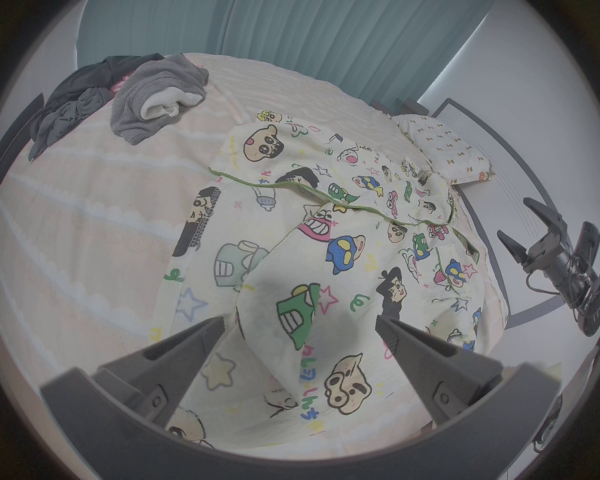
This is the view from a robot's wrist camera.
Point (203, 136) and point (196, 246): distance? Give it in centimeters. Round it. 17 centimeters
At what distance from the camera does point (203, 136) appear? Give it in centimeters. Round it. 18 centimeters
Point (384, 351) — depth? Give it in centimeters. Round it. 12 centimeters
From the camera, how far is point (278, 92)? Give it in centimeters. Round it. 37 centimeters
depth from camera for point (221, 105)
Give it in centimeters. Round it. 23 centimeters
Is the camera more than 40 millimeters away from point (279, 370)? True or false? true
